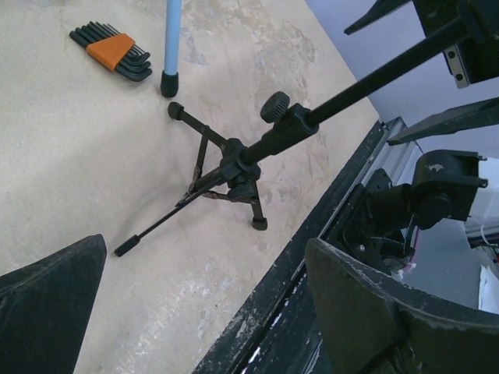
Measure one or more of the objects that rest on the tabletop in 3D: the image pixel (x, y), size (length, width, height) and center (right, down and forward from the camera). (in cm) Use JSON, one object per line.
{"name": "hex key set", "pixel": [115, 51], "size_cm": [7.7, 4.5, 1.7], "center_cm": [-13.6, -13.4, 32.7]}
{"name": "black round base", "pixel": [169, 84], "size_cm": [2.1, 1.4, 2.5], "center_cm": [-8.7, -10.7, 35.2]}

